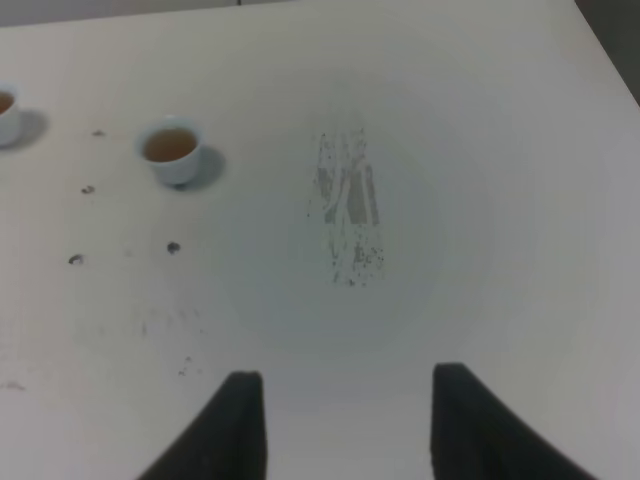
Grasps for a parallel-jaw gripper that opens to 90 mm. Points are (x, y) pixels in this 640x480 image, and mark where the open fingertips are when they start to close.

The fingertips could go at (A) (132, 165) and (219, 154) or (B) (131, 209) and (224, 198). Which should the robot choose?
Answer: A

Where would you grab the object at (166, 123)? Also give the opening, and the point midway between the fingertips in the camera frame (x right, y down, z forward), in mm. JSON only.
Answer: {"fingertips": [[129, 176], [221, 152]], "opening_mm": 77, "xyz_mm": [-123, -65, 514]}

